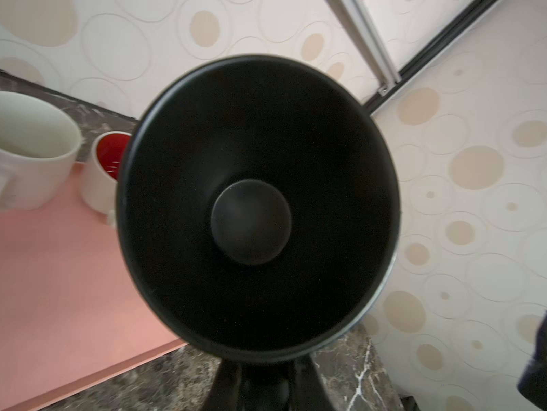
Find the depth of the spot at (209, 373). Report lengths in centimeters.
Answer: Roughly 30.7 centimetres
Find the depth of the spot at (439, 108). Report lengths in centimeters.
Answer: Roughly 65.9 centimetres
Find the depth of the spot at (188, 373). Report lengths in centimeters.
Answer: Roughly 28.9 centimetres
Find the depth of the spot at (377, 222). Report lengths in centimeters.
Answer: Roughly 8.2 centimetres
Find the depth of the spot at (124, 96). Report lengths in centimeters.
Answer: Roughly 45.7 centimetres
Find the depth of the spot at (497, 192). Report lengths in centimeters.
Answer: Roughly 56.9 centimetres
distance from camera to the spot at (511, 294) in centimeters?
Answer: Roughly 54.0 centimetres
